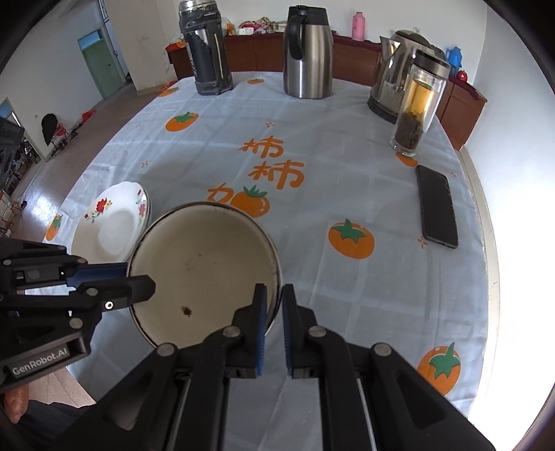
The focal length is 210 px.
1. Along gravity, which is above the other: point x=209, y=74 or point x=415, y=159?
The one that's higher is point x=209, y=74.
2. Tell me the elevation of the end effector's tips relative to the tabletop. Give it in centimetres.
The fingertips are 11.0 centimetres off the tabletop.
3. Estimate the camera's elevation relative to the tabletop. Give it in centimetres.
The lens's height over the tabletop is 24.1 centimetres.
